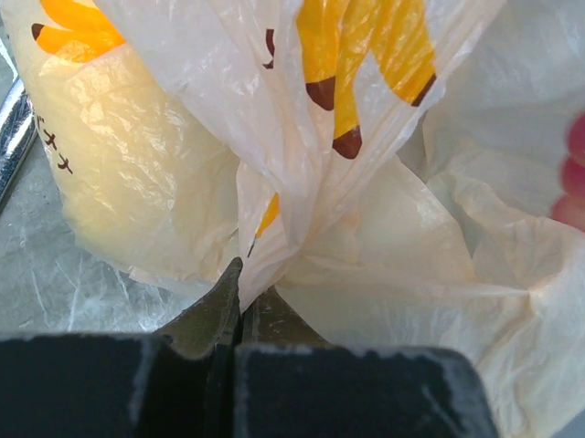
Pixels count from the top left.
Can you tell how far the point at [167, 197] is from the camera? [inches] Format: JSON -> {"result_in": 7}
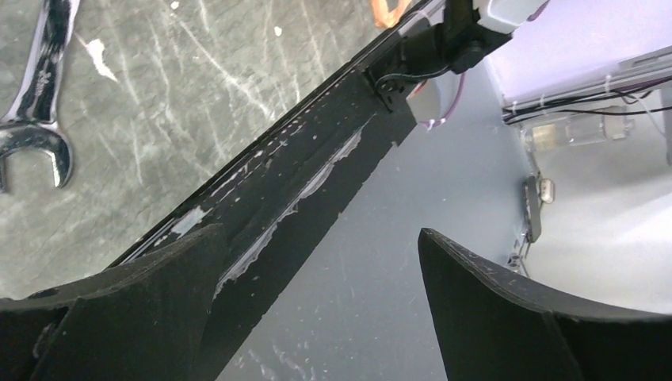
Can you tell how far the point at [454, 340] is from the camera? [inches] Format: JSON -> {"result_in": 4}
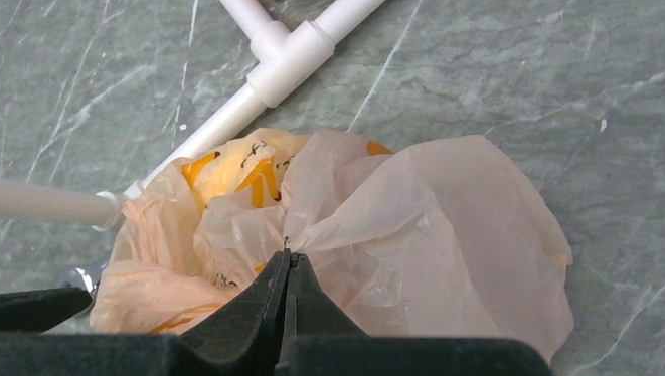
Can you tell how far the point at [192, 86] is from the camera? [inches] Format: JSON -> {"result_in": 16}
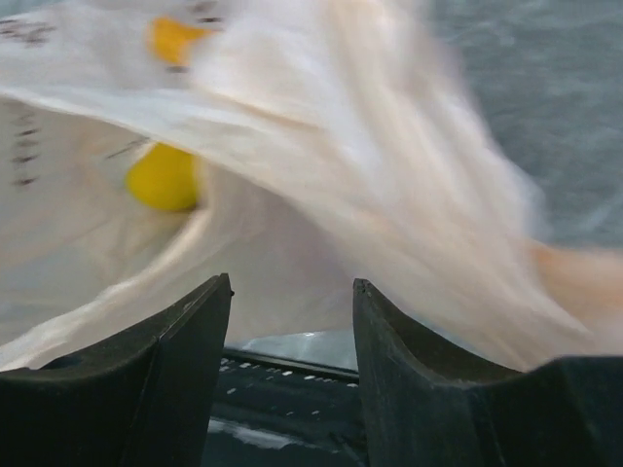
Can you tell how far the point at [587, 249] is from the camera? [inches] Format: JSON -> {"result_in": 13}
